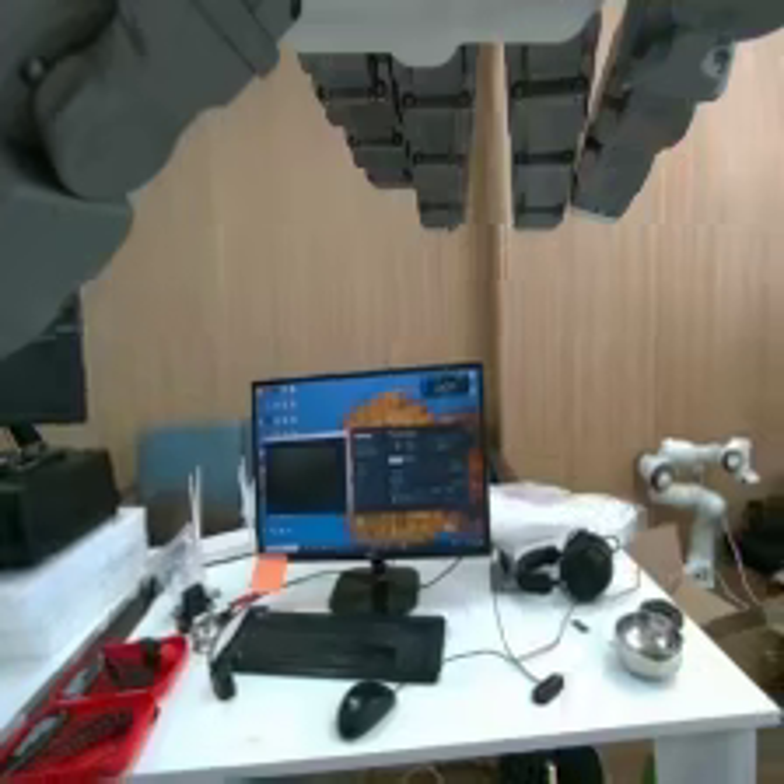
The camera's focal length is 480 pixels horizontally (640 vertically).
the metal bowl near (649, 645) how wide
about 10.1 centimetres

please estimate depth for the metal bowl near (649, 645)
about 81.2 centimetres

